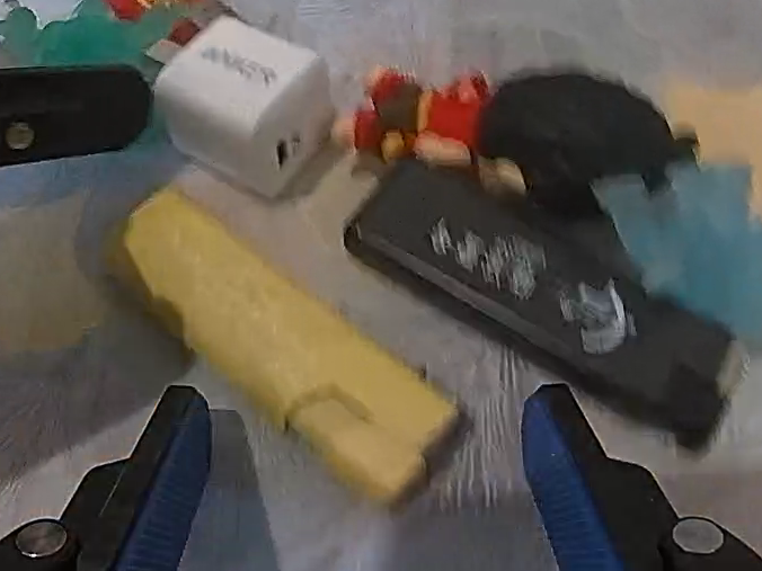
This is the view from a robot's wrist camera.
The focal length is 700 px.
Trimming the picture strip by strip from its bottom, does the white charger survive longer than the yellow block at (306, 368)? Yes.
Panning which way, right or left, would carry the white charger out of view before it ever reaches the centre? Right.
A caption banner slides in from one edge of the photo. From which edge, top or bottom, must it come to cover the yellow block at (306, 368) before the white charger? Bottom.
